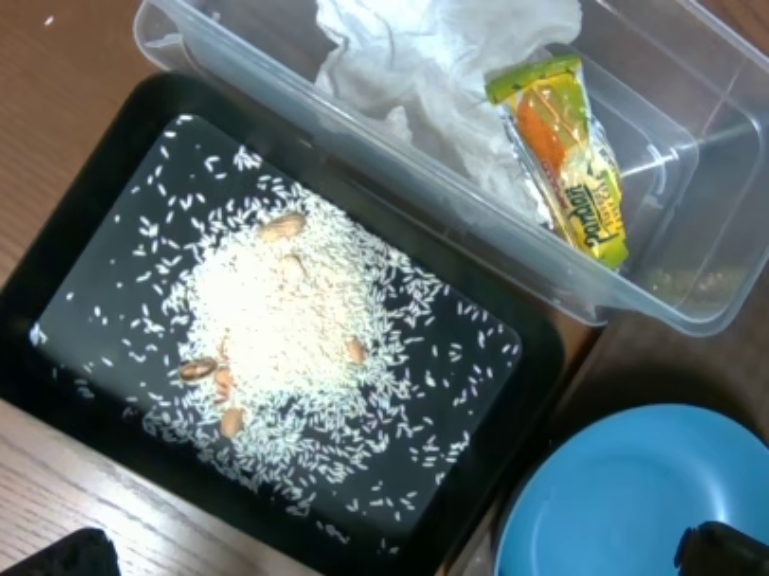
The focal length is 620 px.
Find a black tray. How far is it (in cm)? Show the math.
Location: (17, 370)
Opposite edges: (58, 207), (498, 478)
Apparent span = sqrt((498 - 58)^2 + (478 - 207)^2) = 517 px
Real span: about 29.7 cm
Depth = focal length * real span / apparent span = 620 * 29.7 / 517 = 35.6 cm
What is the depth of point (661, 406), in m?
0.371
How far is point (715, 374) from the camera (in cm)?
41.4
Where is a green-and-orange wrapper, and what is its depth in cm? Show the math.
Location: (555, 131)
Opposite edges: (532, 180), (611, 151)
Apparent span = sqrt((611 - 532)^2 + (180 - 151)^2) = 84 px
Real span: about 4.8 cm
Depth = focal length * real span / apparent span = 620 * 4.8 / 84 = 35.4 cm
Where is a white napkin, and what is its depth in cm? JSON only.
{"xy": [413, 59], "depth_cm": 33.5}
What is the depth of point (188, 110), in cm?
33.9
